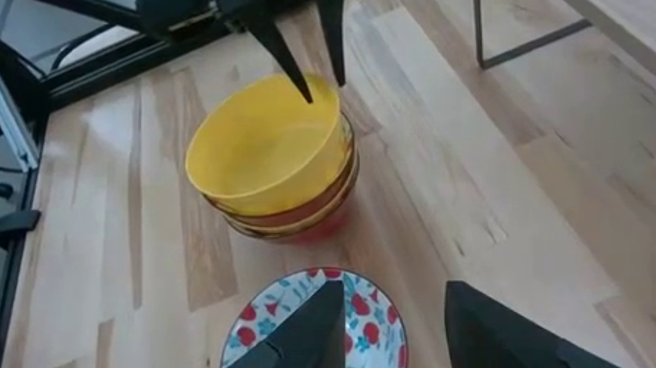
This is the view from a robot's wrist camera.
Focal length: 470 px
If the robot picked up the top patterned bowl @ (374, 331), would it need to carry it left or right to reach the yellow bowl @ (269, 143)?

left

which way does the top patterned bowl @ (374, 331) move in the image to get to the yellow bowl @ (269, 143), up or down?

up

Does 8 cm of forward motion overshoot the top patterned bowl @ (374, 331), in terms of where the gripper's fingertips end up?

nope

